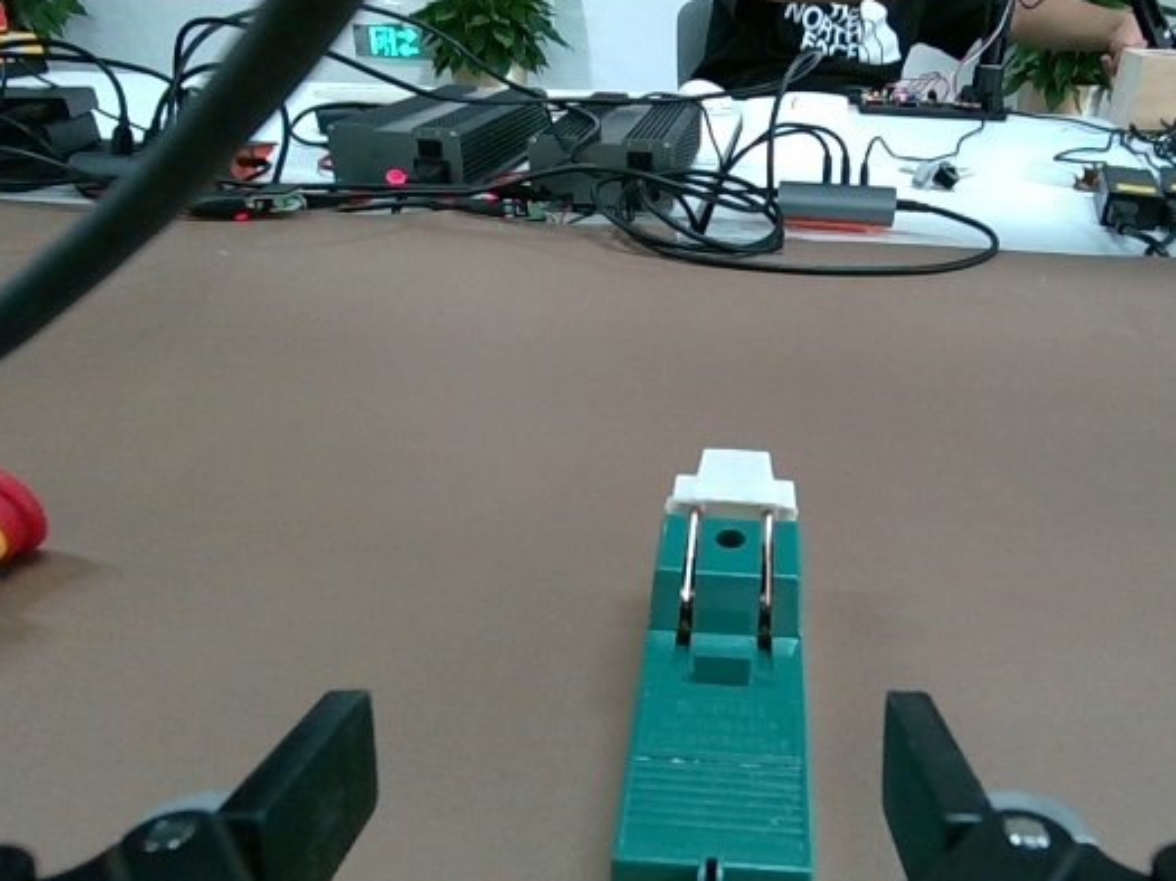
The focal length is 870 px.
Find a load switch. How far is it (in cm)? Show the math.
Position in the image: (718, 736)
Opposite edges: (638, 691), (806, 702)
Size in pixels = √((806 − 638)² + (702 − 691)²) = 168 px
Real size ≈ 4.2 cm
Depth = focal length × real size / size in pixels = 870 × 4.2 / 168 = 21.8 cm
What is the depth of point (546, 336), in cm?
49.2
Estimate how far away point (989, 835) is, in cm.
10.8
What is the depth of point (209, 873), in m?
0.100
